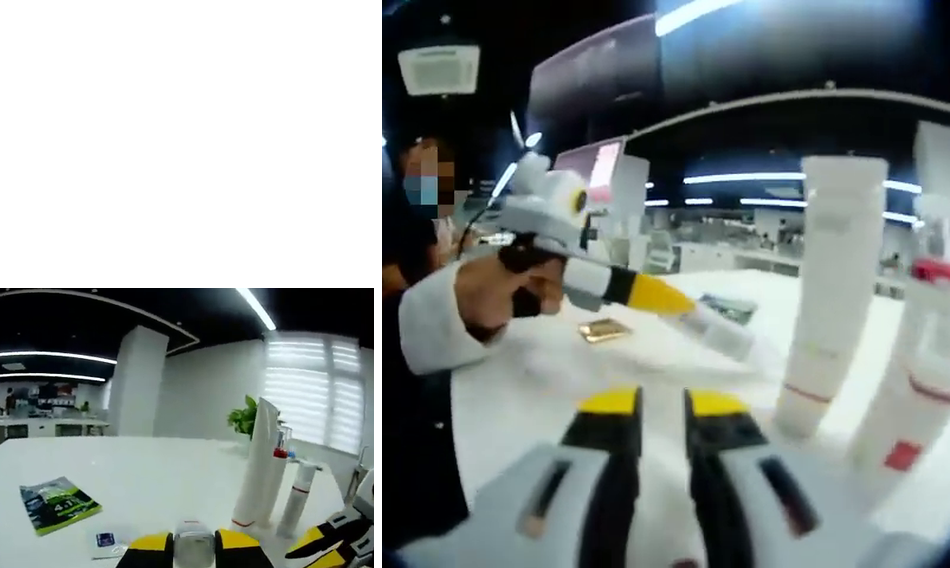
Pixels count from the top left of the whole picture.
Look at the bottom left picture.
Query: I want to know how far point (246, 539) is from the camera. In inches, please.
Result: Somewhere near 3.0 inches.
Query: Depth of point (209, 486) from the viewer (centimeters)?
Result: The depth is 39.5 centimeters.
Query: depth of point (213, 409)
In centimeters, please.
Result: Roughly 306.2 centimeters from the viewpoint.
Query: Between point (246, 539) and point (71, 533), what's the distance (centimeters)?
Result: Roughly 20.8 centimeters.
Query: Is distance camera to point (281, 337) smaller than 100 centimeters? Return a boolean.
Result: False
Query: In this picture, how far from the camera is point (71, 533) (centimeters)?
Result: Close to 14.7 centimeters.
